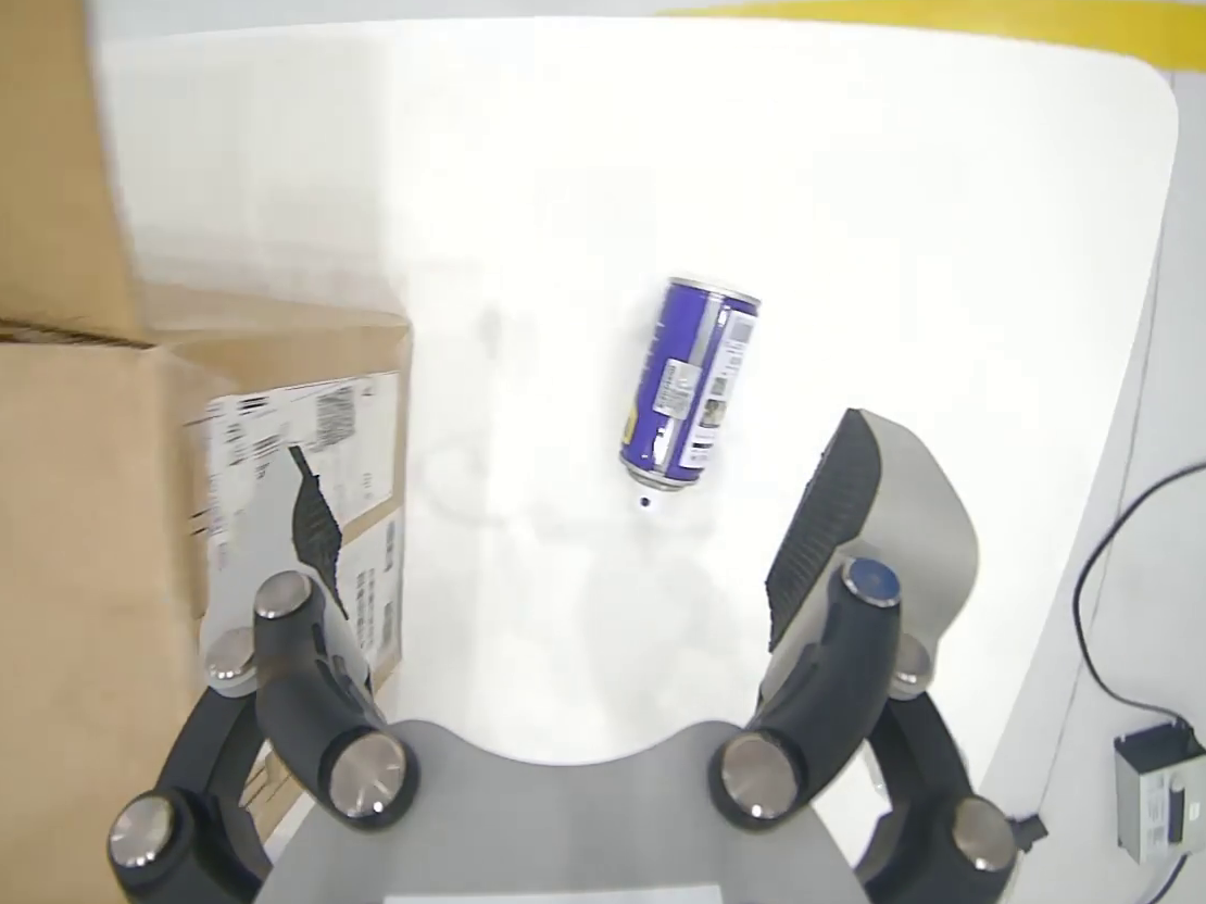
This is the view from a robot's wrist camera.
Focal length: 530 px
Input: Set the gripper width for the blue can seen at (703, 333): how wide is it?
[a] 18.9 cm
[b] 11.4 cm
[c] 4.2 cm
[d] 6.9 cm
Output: c
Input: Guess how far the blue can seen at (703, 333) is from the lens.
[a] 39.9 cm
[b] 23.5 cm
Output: b
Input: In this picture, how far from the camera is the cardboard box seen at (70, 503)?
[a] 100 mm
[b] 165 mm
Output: b
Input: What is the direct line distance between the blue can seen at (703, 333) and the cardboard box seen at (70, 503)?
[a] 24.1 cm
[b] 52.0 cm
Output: a
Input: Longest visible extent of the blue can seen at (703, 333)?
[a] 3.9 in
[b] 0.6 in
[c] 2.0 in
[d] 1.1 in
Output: a
